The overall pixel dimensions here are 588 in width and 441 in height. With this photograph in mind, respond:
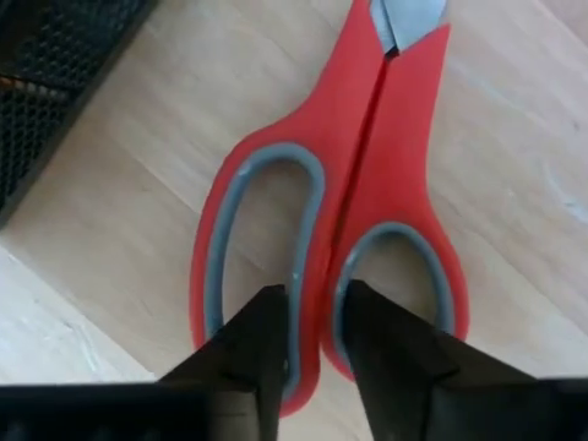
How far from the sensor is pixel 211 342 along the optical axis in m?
0.07

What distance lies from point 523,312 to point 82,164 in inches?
4.30

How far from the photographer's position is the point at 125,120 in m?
0.09

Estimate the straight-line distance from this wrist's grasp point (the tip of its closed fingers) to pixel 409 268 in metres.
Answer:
0.03

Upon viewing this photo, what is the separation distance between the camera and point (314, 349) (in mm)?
91

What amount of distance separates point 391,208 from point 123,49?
0.235 ft

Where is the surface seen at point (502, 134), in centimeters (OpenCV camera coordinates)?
(4.2, -1.7, 8.2)

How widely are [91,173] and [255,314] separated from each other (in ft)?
0.17

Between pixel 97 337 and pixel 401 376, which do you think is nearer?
pixel 401 376

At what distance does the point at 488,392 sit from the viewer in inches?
1.82

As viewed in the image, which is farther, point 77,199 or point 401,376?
point 77,199

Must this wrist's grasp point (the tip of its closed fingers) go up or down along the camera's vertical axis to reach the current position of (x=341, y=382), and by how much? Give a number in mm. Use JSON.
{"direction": "down", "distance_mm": 20}

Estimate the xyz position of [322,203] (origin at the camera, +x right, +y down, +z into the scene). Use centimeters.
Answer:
(0.6, -0.4, 8.8)

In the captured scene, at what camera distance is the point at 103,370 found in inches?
4.05

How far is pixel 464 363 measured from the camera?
0.06 metres

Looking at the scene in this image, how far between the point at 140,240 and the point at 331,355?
54 millimetres

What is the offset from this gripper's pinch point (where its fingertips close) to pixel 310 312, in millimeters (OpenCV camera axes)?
(-1, 0, -20)

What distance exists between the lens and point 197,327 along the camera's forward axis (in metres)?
0.09

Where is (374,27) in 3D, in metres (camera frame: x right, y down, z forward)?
(0.016, -0.039, 0.082)

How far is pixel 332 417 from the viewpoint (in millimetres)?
101

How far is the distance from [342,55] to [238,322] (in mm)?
59

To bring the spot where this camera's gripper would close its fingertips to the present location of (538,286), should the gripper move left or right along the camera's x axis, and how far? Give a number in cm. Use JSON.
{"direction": "right", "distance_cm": 5.0}

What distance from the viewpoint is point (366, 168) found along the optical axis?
88mm

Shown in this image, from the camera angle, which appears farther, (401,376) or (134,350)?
(134,350)
